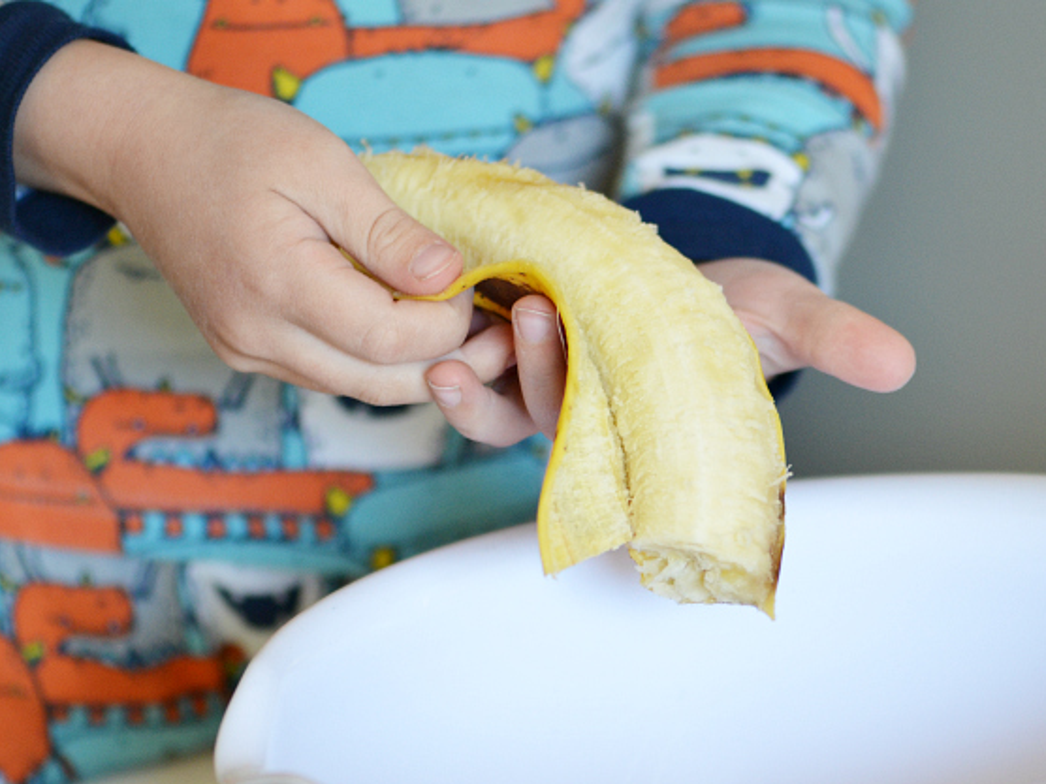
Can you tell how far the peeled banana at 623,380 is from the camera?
14.6 inches
